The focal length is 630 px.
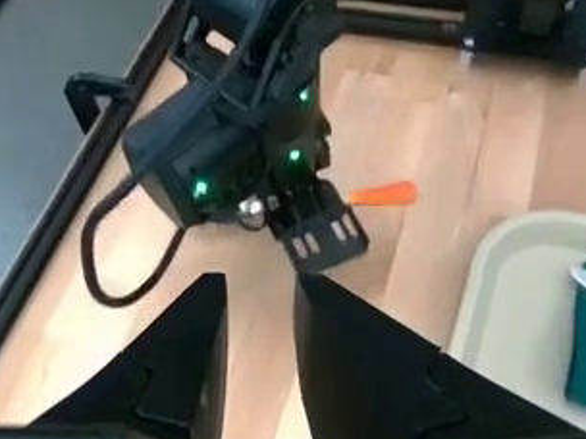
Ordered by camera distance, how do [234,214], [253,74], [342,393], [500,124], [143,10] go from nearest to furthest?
[342,393]
[253,74]
[234,214]
[500,124]
[143,10]

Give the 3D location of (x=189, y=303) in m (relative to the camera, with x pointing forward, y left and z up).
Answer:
(0.090, 0.015, -0.012)

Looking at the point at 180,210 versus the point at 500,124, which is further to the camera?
the point at 500,124

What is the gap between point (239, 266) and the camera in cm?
54.4

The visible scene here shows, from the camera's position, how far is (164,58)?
694 millimetres

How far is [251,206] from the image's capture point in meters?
0.461

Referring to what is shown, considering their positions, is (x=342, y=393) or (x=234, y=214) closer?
(x=342, y=393)

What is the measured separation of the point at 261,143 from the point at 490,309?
0.236 m

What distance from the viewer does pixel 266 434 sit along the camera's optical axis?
469mm

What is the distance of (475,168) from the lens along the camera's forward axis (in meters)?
0.591

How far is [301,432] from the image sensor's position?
18.49 inches

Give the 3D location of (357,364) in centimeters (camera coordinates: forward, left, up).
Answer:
(7.6, -0.7, -1.7)

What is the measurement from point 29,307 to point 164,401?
52.3 cm

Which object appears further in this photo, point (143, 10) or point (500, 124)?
point (143, 10)

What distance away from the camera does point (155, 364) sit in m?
0.069

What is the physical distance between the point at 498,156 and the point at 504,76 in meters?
0.104

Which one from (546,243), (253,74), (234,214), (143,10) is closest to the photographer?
(253,74)

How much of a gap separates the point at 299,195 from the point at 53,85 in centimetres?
168.7

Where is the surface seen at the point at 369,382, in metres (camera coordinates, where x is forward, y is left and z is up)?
(0.072, -0.008, -0.018)

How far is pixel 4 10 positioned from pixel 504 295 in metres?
2.187

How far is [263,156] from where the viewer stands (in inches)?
16.02

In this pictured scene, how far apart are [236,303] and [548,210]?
26.3 centimetres

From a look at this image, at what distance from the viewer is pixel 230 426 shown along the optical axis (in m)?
0.473
